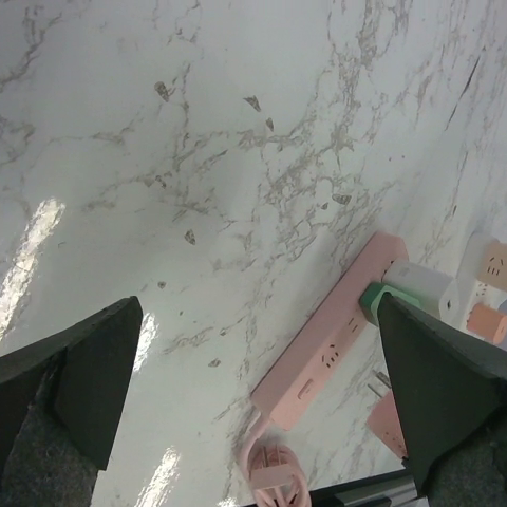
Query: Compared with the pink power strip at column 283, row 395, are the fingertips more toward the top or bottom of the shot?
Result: top
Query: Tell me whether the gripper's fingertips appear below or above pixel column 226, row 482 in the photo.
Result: above
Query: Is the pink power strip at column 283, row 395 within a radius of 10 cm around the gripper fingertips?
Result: nope
